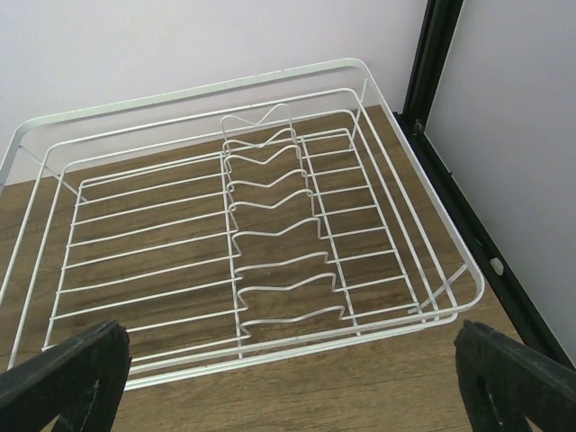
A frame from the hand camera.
Estimate depth: pixel (96, 22). Round it.
Answer:
0.37 m.
Please tell me the depth of the black rail at (468, 226) as seen from the camera. Round it.
Answer:
0.45 m.
